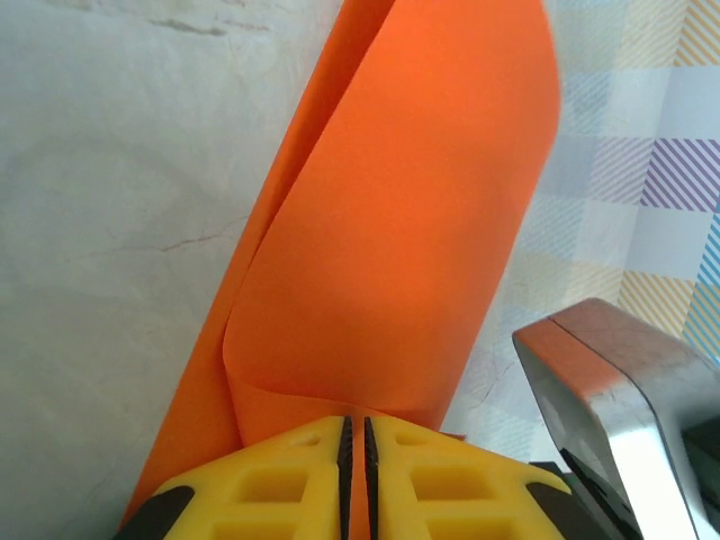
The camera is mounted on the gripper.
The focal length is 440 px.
Comparing the sheet at (394, 225) and pixel (543, 433), the more distant object is pixel (543, 433).
The depth of pixel (582, 122) is 8.7 inches.
The distance between the lens and pixel (519, 244) is 7.1 inches.
The distance from pixel (543, 433) to the sheet at (394, 225) is 11.9 inches.
A straight line from pixel (602, 178) to pixel (582, 122) would be 3.6 inches long.
Seen from the camera, pixel (695, 486) lies at a depth of 2.9 inches.
Measured point to point, pixel (695, 486) and pixel (358, 57) are 3.7 inches apart.
Between pixel (395, 482) and pixel (602, 178), the more distant from the lens is pixel (602, 178).
